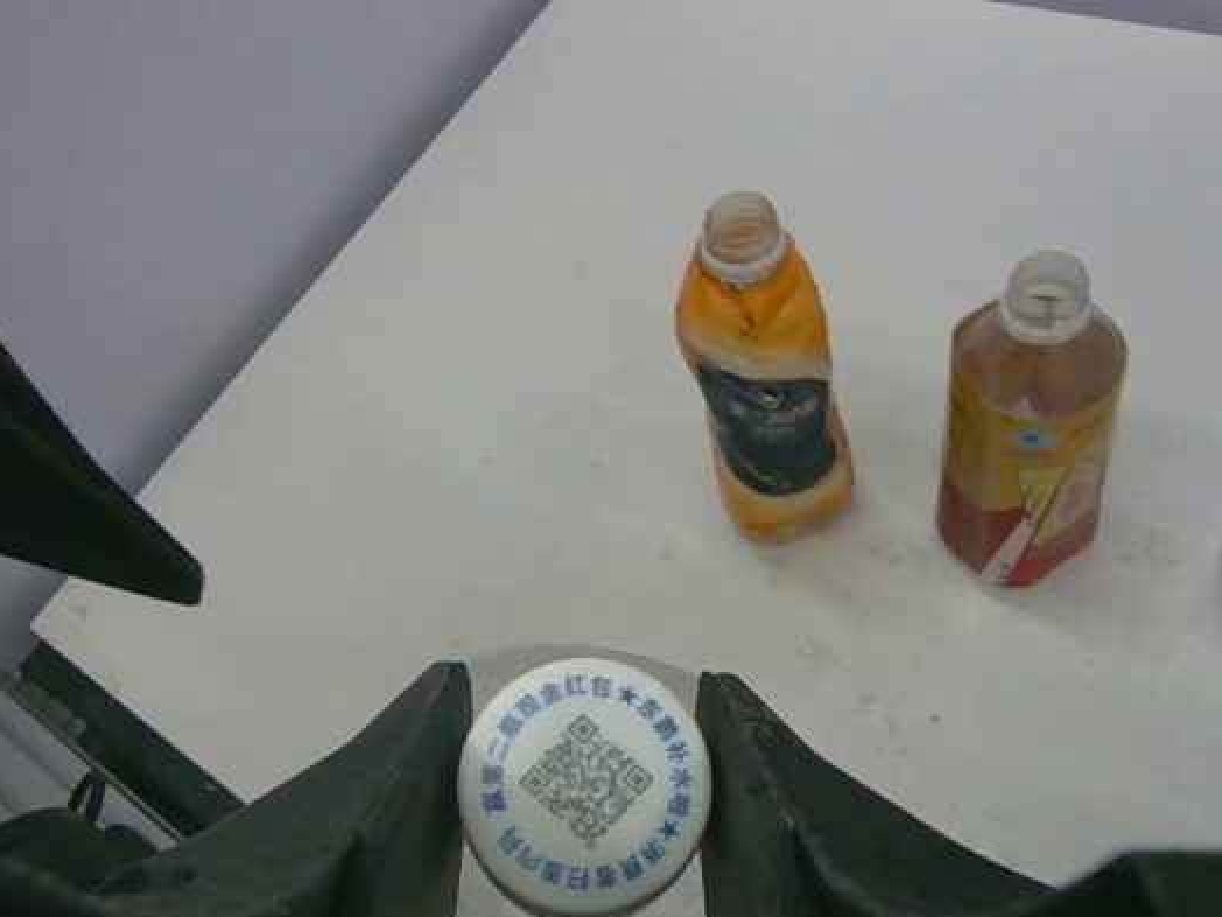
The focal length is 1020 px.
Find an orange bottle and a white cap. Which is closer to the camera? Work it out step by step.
Orange bottle: at (749, 302), depth ≈ 38.0 cm
White cap: at (584, 768), depth ≈ 11.4 cm
Comparison: 11.4 < 38.0
Answer: white cap
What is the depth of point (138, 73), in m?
0.592
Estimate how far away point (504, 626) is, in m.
0.567
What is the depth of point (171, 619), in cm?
63.7
